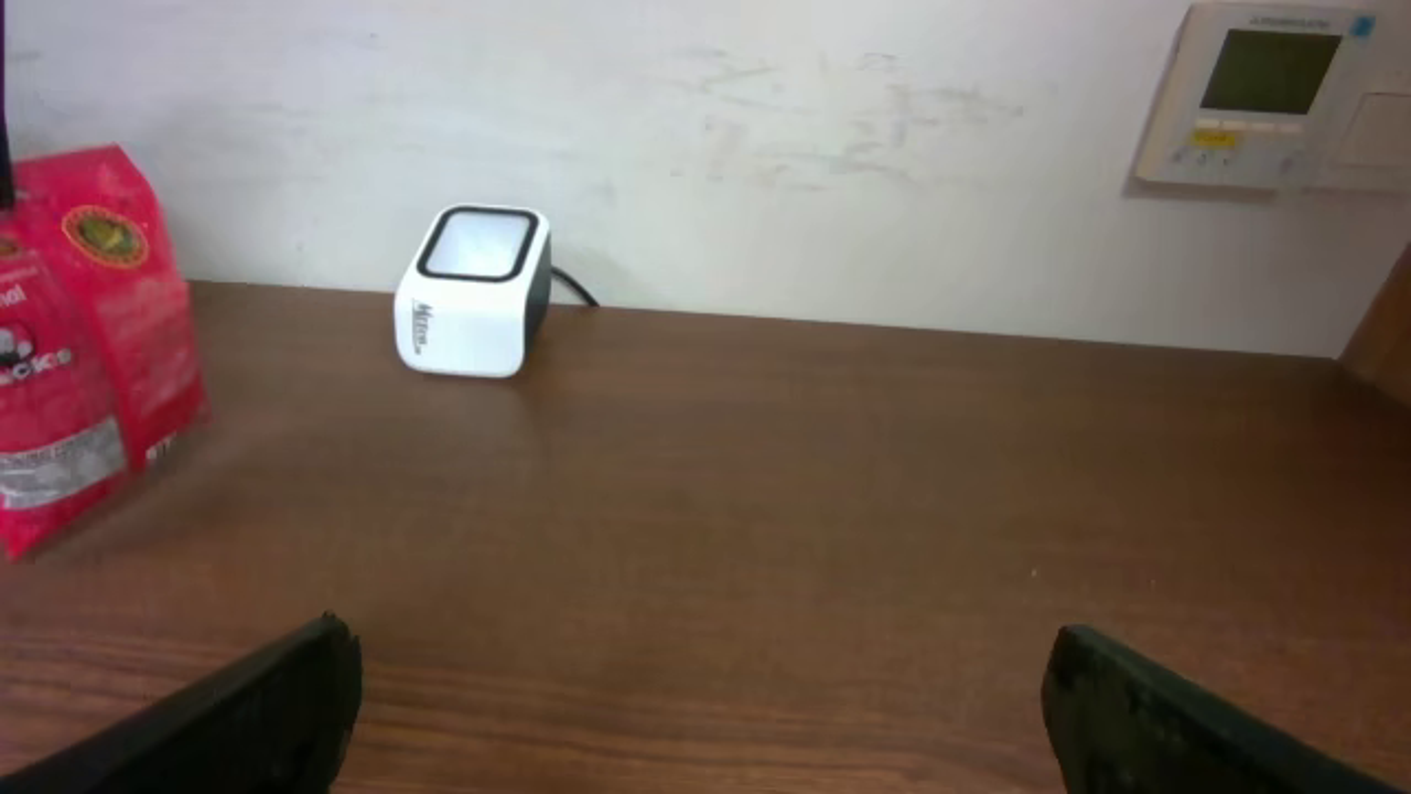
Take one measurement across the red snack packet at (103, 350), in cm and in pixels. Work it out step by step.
Actual span: about 16.2 cm
Opposite edges: (103, 148), (103, 499)
Span in pixels = 499 - 148 = 351 px
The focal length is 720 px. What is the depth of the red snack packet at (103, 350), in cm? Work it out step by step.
Distance = focal length * actual span / span in pixels = 720 * 16.2 / 351 = 33.2 cm
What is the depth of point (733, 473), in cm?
42.4
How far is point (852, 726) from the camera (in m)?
0.277
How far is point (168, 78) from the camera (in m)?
0.555
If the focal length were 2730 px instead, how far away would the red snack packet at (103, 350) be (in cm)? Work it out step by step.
Distance = focal length * actual span / span in pixels = 2730 * 16.2 / 351 = 126.0 cm
